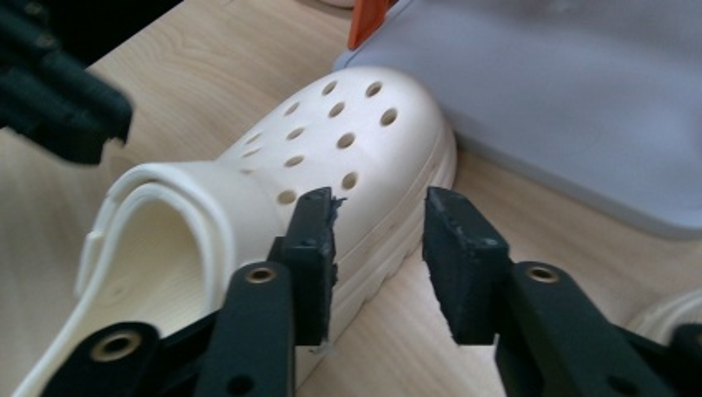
**Question:** In three-dimensional space, how far apart are the spot at pixel <573, 103> and the spot at pixel <674, 83>?
**Answer:** 49 mm.

**Question:** Which is nearest the camera out of the spot at pixel <674, 83> and the spot at pixel <459, 331>?
**Answer:** The spot at pixel <459, 331>.

**Question:** Not the pixel distance, the real one: how far is the spot at pixel <37, 288> from the spot at pixel <586, 321>?
**Answer:** 317 mm.

**Question:** Is it the case that the spot at pixel <573, 103> is closer to the camera than the spot at pixel <37, 288>? Return a boolean.
**Answer:** True

**Question:** What distance is there between the spot at pixel <211, 35> and the spot at pixel <583, 95>?
**Answer:** 336 mm.

**Question:** distance from camera to the spot at pixel <583, 95>?
**Answer:** 203 mm.

**Question:** Camera-to-spot at pixel <586, 321> range?
**Answer:** 58 mm.

